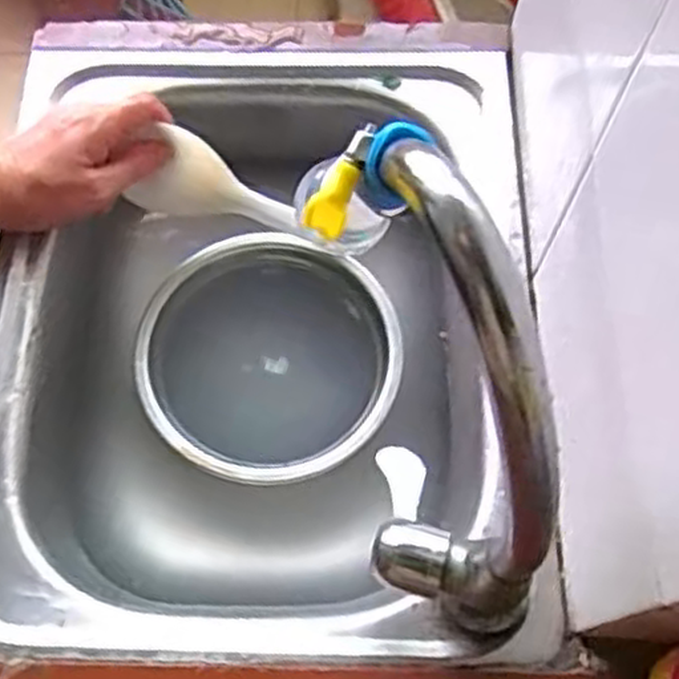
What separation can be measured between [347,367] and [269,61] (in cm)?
21.9

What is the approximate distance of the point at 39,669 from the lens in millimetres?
411

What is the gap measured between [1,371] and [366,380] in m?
0.23

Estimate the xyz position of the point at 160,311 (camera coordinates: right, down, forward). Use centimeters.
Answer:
(-12.1, -1.9, 57.4)

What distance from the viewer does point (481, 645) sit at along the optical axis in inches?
17.21

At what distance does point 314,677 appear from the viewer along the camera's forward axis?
41.6 centimetres

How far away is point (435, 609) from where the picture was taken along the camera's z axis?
446 mm

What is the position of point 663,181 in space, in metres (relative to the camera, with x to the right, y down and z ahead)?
(0.223, -0.110, 0.603)

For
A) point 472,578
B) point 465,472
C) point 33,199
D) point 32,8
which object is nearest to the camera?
point 472,578

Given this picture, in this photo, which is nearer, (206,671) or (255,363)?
(206,671)

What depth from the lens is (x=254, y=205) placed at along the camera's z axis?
56.4 centimetres

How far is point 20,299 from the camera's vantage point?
512 mm

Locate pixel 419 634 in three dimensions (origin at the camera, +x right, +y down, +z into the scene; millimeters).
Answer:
(40, 148, 444)

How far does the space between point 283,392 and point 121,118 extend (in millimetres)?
214

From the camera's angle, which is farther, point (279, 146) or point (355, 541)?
point (279, 146)

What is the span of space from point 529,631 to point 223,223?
38.6 centimetres

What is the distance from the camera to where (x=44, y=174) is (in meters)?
0.50

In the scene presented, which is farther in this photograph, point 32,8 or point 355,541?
point 32,8

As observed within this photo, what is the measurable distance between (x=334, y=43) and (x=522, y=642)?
0.40m

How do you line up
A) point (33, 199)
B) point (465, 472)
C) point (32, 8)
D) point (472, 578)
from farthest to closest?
point (32, 8)
point (465, 472)
point (33, 199)
point (472, 578)

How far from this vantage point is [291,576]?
0.53 metres

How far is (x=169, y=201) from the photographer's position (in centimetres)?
56.2

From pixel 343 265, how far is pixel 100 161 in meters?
0.17
